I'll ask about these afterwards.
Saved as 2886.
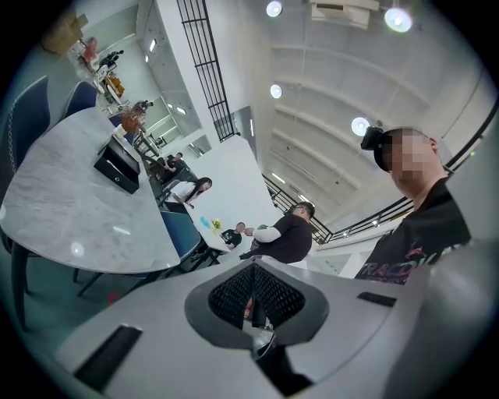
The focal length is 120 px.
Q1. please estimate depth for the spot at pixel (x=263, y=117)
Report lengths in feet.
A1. 16

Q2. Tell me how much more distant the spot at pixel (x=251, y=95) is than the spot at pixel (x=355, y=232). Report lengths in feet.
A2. 5

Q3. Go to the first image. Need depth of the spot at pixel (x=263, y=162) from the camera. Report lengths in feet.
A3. 24

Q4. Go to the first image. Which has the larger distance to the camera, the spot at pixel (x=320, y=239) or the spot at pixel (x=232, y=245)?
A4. spot at pixel (x=320, y=239)

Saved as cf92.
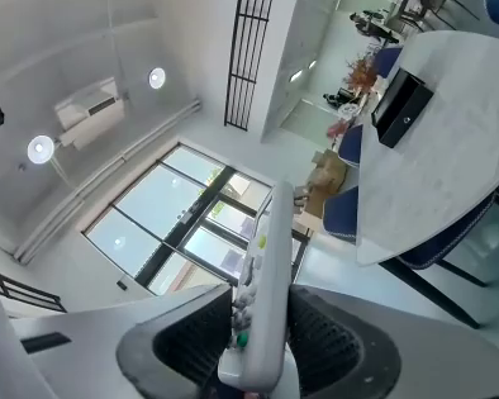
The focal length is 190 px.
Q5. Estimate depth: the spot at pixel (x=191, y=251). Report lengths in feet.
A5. 12

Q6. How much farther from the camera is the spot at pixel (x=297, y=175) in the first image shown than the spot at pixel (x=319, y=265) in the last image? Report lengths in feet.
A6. 10

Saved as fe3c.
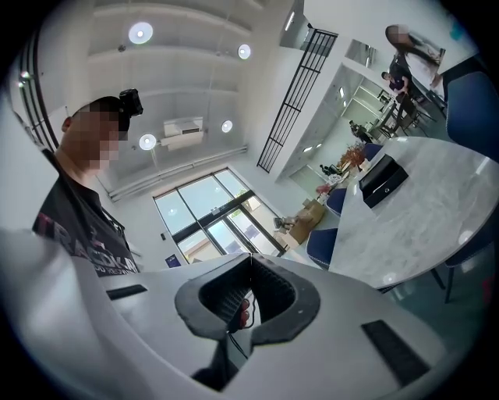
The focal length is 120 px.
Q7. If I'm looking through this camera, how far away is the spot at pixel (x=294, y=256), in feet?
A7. 10

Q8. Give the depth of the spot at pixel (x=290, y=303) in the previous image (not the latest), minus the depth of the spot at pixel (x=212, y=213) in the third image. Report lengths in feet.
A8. -13

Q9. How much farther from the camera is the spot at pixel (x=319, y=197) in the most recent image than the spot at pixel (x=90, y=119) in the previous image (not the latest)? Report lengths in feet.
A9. 7

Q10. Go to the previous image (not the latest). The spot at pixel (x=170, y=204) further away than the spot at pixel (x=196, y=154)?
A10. nope

